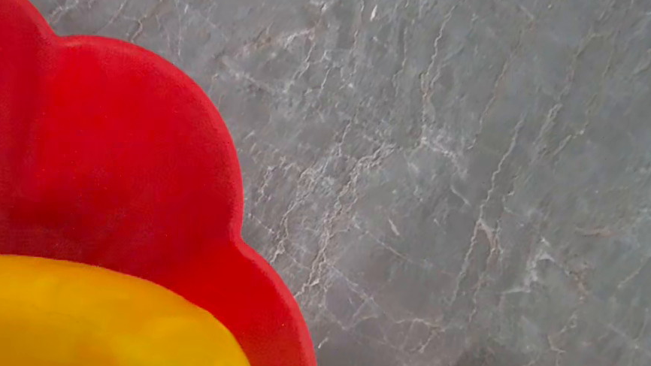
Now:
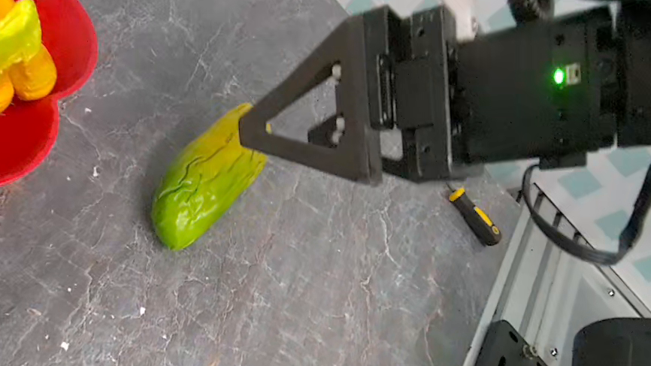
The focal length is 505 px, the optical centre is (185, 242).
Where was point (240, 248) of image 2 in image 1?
out of view
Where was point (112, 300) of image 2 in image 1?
out of view
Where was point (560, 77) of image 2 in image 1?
out of view
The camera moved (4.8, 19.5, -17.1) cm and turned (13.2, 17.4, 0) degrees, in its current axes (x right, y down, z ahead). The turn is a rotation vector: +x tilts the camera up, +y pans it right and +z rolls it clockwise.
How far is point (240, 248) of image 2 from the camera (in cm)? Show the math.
Match in image 1: out of view, so can't triangulate
Depth ≈ 37.4 cm
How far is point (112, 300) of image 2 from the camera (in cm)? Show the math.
Match in image 1: out of view, so can't triangulate
Depth ≈ 31.6 cm
